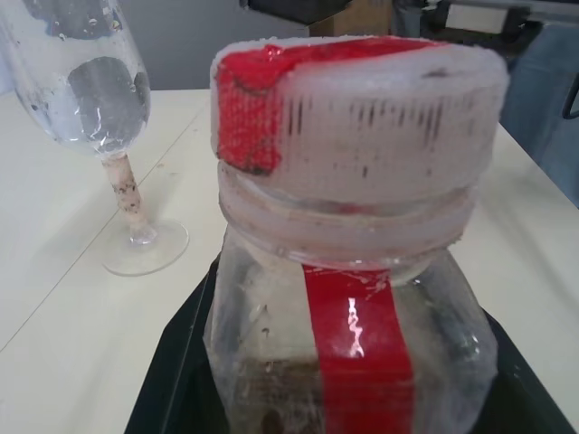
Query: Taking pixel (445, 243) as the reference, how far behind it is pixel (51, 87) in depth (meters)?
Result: 0.130 m
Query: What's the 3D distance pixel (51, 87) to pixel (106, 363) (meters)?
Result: 0.157 m
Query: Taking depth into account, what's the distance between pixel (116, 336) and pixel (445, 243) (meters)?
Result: 0.222 m
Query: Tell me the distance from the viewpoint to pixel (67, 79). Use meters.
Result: 0.192 m
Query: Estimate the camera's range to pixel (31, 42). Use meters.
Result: 0.182 m
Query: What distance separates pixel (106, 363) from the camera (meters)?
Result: 0.208 m
